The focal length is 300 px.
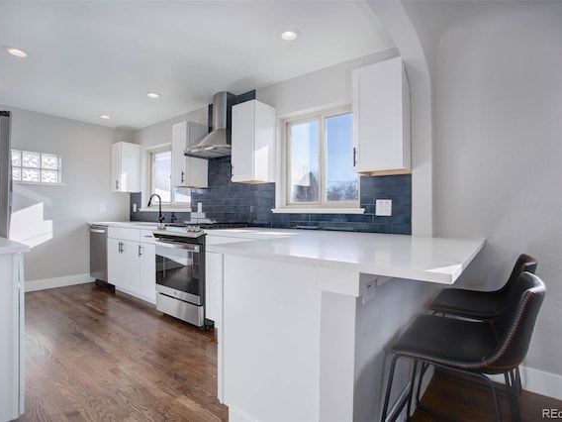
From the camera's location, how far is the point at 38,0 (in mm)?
1950

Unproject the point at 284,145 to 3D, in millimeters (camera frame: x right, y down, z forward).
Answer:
(38, -689, 3159)

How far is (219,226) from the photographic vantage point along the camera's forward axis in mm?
3012

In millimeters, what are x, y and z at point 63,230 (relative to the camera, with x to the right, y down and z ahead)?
(-3101, 277, 4404)

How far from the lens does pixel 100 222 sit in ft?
14.9

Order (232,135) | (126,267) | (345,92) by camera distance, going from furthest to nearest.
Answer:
(126,267) > (232,135) > (345,92)

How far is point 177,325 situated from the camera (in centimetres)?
292

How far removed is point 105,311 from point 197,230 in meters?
1.51

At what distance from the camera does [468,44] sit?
207 centimetres

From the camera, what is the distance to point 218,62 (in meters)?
2.70

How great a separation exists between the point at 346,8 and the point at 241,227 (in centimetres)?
213

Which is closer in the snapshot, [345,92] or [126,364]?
[126,364]

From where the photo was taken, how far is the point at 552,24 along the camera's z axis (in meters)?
1.78

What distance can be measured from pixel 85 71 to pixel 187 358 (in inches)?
109

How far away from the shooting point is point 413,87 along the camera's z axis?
216cm

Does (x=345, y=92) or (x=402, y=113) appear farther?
(x=345, y=92)

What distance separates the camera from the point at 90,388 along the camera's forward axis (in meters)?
1.87

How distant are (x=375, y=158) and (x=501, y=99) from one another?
88cm

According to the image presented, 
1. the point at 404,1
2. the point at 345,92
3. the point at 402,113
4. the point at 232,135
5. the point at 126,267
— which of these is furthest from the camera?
the point at 126,267

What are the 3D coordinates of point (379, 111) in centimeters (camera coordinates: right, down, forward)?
(70, -70, 211)

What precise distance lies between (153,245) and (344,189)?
219 cm

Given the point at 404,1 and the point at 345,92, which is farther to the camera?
the point at 345,92

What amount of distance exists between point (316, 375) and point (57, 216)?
4.58 meters
